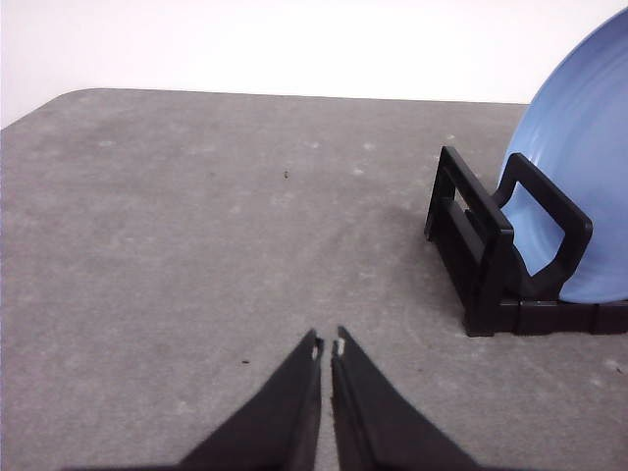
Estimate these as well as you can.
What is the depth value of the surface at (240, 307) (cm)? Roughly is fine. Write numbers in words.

Twenty-nine centimetres

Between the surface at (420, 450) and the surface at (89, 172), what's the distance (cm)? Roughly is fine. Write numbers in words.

Forty-seven centimetres

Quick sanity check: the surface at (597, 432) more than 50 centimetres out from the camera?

No

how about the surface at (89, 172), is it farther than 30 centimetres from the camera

Yes

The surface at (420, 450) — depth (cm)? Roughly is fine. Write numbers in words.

Seven centimetres

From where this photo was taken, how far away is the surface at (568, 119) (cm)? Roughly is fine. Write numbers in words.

Thirty-five centimetres

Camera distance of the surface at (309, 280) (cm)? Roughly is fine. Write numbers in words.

Thirty-two centimetres

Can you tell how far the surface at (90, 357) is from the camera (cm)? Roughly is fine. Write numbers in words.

Twenty-six centimetres

